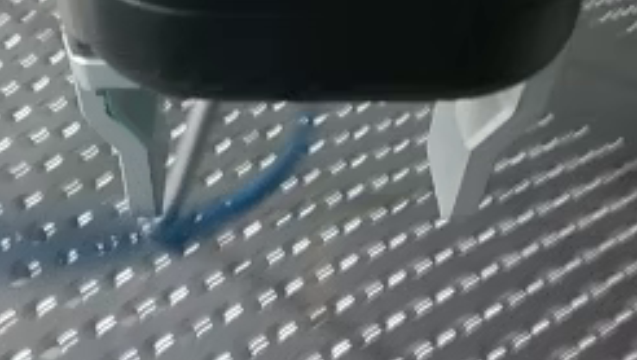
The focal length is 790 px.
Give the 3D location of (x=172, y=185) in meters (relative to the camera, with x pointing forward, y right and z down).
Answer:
(0.272, -0.051, 0.002)

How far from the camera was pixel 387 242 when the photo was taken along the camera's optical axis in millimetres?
322

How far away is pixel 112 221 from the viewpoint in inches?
11.02

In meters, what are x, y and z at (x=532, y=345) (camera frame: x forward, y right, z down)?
(0.312, 0.080, 0.063)

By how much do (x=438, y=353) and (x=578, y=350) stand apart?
0.203ft

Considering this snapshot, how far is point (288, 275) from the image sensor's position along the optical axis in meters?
0.293

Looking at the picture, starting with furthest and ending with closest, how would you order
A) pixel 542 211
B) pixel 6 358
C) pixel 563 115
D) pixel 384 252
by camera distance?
pixel 563 115
pixel 542 211
pixel 384 252
pixel 6 358

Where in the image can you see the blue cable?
[242,195]

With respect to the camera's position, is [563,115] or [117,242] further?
[563,115]

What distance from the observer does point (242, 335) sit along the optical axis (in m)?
0.267

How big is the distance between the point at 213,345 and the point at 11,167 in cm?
10.0

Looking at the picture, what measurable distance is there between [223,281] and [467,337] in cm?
9.4

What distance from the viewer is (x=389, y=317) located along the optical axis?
0.297 m

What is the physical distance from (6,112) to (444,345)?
0.615 feet

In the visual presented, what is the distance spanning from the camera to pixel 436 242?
0.332 metres

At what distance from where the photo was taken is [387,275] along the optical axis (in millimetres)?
310

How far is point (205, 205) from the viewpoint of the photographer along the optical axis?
301 mm

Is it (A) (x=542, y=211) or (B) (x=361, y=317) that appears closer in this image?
(B) (x=361, y=317)
